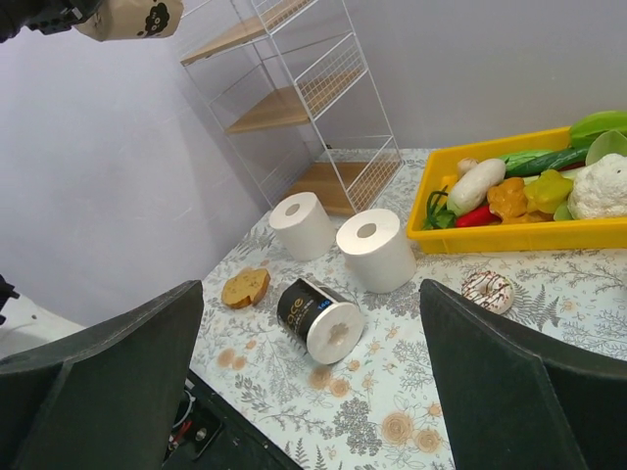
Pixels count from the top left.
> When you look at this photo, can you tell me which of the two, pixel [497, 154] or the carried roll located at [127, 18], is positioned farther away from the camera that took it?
Pixel [497, 154]
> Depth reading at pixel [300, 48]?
37.4 inches
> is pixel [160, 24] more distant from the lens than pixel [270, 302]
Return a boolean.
False
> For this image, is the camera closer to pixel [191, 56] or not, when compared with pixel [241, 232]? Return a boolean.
True
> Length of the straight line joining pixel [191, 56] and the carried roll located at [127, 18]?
13.6 inches
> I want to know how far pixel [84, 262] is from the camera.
31.3 inches
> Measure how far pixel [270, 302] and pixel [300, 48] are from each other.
24.7 inches
